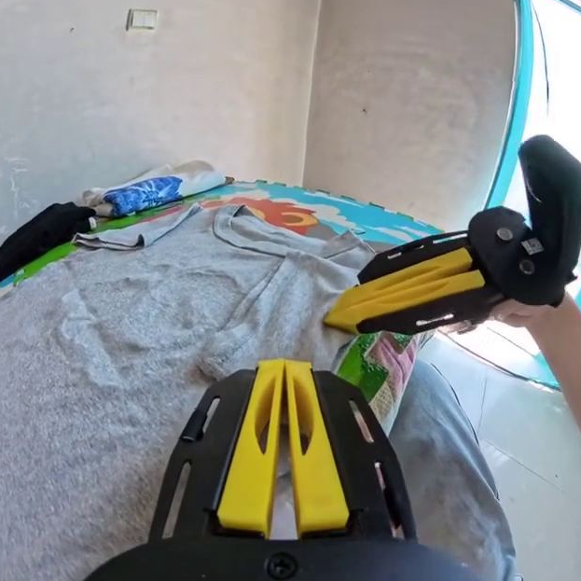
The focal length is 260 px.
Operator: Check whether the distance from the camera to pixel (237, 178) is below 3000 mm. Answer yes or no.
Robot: Yes.
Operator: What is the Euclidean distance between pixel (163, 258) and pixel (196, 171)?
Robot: 595 mm.
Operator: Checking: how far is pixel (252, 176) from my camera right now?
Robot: 1445 mm.
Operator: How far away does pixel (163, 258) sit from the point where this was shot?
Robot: 372 mm.
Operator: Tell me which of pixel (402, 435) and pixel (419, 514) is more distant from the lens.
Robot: Pixel (402, 435).
